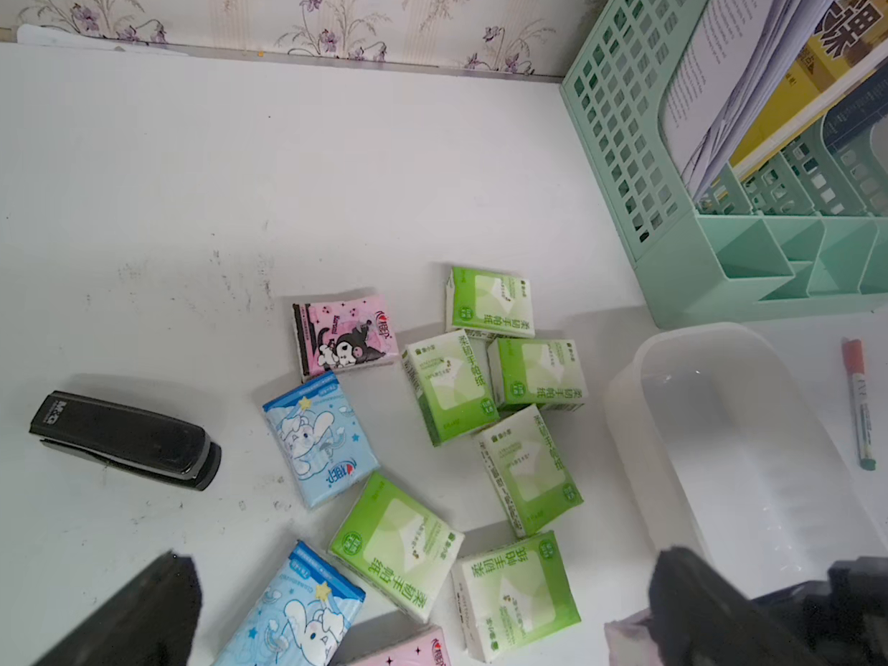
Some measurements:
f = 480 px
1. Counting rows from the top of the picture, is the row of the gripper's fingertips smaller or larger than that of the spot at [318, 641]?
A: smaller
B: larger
A
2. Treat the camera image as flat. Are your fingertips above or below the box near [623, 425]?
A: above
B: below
B
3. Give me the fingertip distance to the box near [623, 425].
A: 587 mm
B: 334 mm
B
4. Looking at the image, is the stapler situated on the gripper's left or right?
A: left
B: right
A
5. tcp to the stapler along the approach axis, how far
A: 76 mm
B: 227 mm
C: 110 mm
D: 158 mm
D
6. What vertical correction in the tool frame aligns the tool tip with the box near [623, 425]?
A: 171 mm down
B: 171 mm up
A
